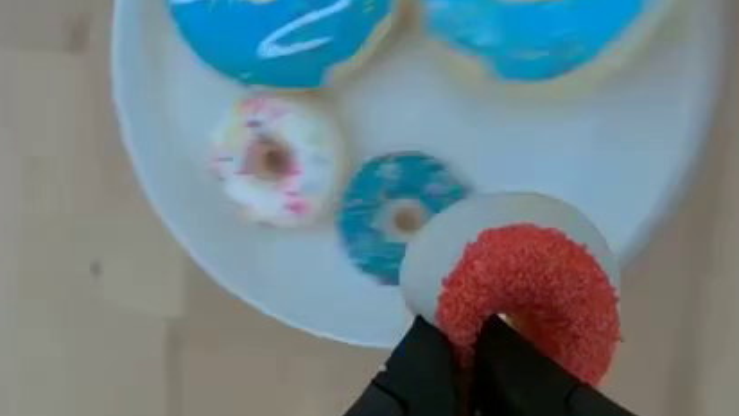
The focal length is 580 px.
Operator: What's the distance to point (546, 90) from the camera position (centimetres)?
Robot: About 21.1 cm.
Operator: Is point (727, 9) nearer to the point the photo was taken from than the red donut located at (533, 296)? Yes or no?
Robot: No
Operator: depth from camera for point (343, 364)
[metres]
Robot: Estimated at 0.235 m.
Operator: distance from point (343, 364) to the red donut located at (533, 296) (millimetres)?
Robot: 152 mm
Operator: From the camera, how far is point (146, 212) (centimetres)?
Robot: Estimated at 24.2 cm.
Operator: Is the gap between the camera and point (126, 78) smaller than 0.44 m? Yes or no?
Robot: Yes
